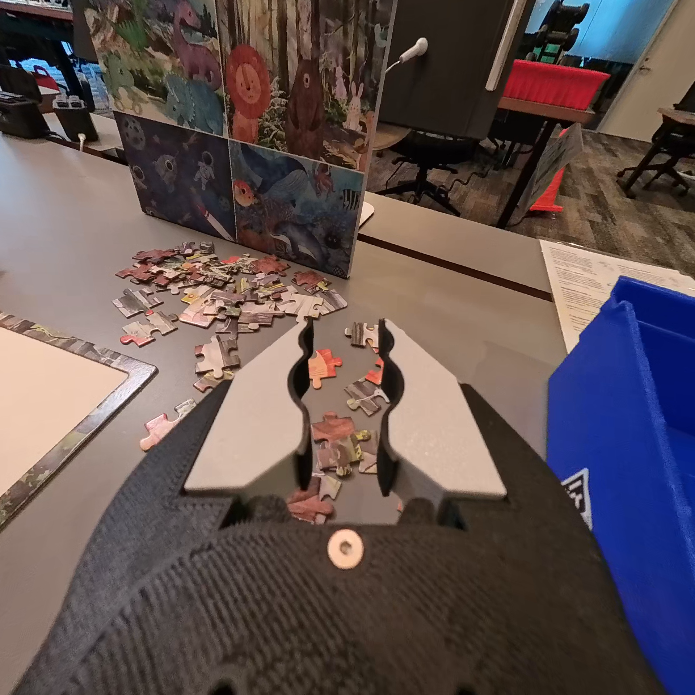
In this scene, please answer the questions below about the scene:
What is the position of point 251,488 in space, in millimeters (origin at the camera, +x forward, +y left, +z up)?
(63, 21, -31)

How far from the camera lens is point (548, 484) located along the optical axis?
0.064 meters

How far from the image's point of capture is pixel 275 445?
0.237ft

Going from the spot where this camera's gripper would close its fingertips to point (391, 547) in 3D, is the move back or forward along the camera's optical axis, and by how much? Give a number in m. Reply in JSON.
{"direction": "back", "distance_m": 0.103}

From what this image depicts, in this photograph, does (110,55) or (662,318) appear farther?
(110,55)

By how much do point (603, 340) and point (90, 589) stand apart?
0.262 m

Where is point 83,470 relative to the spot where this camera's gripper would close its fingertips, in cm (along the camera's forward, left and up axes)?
(2.7, 16.2, -9.0)

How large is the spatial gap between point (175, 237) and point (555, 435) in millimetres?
449

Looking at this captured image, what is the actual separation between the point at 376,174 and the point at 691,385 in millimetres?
2940

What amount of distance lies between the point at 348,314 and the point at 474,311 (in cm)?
14.5

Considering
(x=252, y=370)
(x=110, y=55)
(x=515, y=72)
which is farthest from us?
(x=515, y=72)

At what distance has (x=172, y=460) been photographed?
6.8cm

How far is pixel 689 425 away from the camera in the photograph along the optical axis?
0.776 feet

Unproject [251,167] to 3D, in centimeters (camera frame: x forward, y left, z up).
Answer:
(30.8, 10.2, 19.1)

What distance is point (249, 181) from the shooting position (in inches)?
12.52

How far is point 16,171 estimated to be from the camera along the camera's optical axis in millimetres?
439

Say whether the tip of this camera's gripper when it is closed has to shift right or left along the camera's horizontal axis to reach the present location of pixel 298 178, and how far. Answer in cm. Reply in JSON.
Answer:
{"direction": "left", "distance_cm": 5.0}

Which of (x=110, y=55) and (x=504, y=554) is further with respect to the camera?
(x=110, y=55)

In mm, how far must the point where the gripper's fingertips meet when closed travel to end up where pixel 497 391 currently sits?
175

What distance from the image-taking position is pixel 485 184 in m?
2.803

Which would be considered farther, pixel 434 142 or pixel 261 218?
pixel 434 142

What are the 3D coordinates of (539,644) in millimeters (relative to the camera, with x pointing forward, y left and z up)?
(40, -27, -41)

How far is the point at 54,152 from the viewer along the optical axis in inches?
19.80

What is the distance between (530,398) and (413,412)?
22.3 centimetres

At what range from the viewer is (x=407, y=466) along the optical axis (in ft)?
0.226

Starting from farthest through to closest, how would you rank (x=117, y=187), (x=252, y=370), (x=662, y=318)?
(x=117, y=187) > (x=662, y=318) > (x=252, y=370)

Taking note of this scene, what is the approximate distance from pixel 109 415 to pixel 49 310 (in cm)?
14.3
